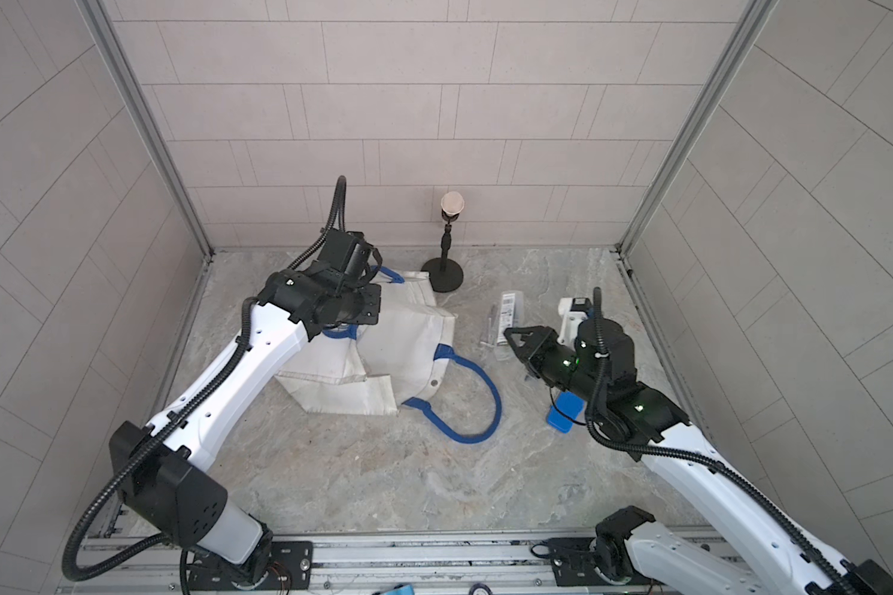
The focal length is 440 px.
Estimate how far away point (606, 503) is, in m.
0.810
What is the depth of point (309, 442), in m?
0.878
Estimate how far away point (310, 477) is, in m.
0.840
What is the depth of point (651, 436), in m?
0.519
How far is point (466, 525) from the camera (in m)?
0.788
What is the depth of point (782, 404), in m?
0.766
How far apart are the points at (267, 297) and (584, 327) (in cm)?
41.6
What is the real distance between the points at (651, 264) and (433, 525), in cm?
83.8
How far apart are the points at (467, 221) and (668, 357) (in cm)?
59.3
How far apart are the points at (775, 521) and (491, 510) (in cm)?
45.7
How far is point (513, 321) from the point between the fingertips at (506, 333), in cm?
2.5
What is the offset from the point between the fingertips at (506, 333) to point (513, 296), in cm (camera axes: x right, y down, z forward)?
2.1, -6.4, 3.3
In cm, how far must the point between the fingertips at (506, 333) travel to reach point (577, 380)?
16.7
